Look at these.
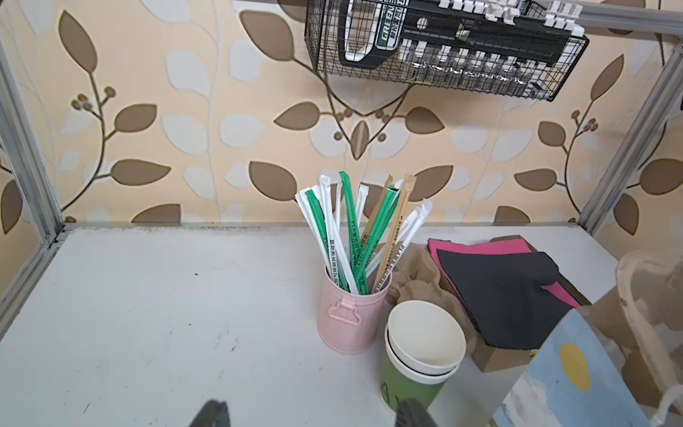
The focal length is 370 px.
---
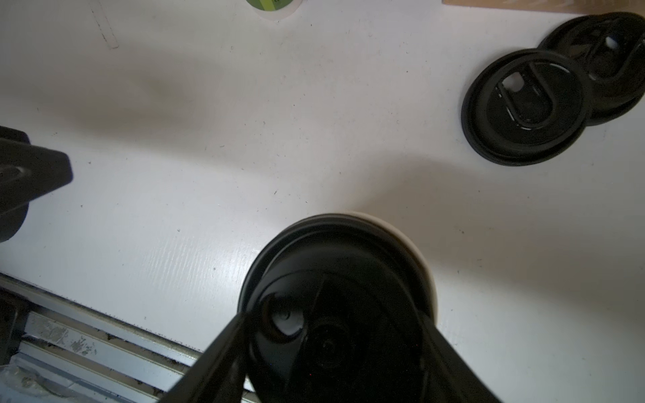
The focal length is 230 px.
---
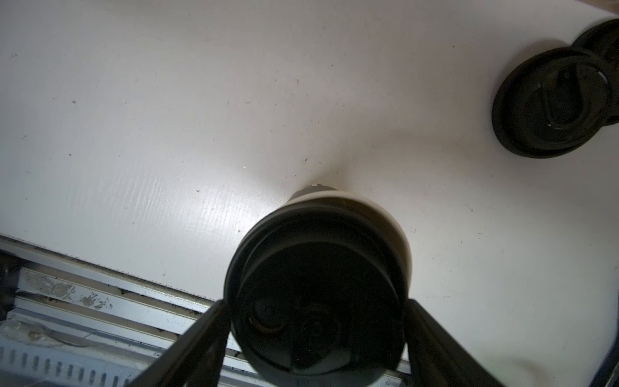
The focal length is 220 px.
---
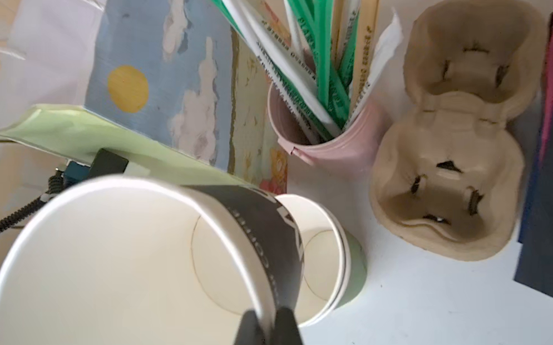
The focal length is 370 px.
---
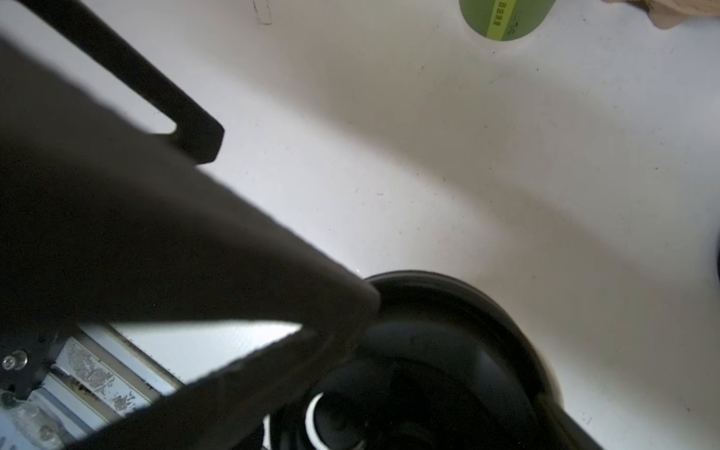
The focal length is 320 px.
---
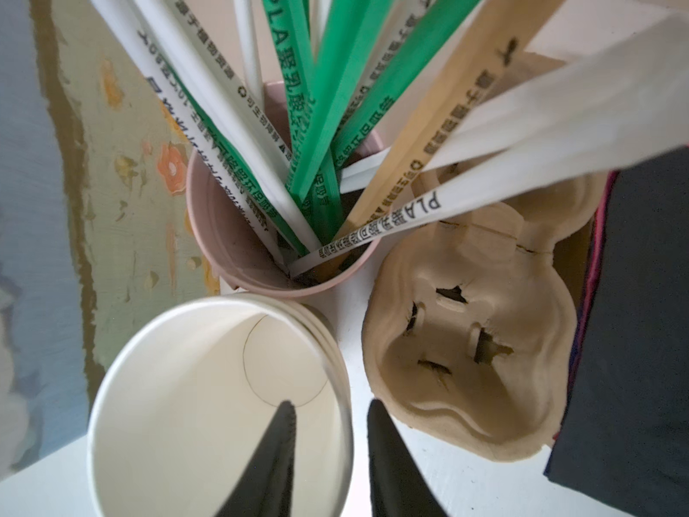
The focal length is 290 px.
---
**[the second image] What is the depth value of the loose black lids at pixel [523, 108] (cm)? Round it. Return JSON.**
{"answer_cm": 18}

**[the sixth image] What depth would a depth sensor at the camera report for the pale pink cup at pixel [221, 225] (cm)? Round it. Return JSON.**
{"answer_cm": 15}

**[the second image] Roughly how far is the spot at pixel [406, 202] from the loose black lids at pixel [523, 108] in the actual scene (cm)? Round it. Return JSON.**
{"answer_cm": 11}

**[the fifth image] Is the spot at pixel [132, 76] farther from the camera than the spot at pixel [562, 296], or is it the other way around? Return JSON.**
{"answer": "spot at pixel [562, 296]"}

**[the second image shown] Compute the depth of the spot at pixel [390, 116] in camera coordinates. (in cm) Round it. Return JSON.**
{"answer_cm": 22}

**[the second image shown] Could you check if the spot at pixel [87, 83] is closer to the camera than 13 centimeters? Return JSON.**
{"answer": false}

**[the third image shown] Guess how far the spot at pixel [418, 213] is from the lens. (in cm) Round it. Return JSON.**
{"answer_cm": 22}

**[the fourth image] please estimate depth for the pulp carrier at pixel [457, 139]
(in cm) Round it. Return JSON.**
{"answer_cm": 31}

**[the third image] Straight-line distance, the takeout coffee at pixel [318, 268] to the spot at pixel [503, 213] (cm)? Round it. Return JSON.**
{"answer_cm": 24}

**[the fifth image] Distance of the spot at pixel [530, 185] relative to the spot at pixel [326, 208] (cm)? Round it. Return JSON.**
{"answer_cm": 15}

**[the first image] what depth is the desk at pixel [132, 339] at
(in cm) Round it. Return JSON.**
{"answer_cm": 50}

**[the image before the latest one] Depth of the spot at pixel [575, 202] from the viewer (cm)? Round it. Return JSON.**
{"answer_cm": 21}

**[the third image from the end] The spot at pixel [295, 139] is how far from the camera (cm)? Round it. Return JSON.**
{"answer_cm": 36}

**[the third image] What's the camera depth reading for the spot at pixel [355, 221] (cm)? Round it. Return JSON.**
{"answer_cm": 9}

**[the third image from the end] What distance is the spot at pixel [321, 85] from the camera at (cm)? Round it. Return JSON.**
{"answer_cm": 31}

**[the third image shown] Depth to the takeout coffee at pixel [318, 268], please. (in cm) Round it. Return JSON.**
{"answer_cm": 8}

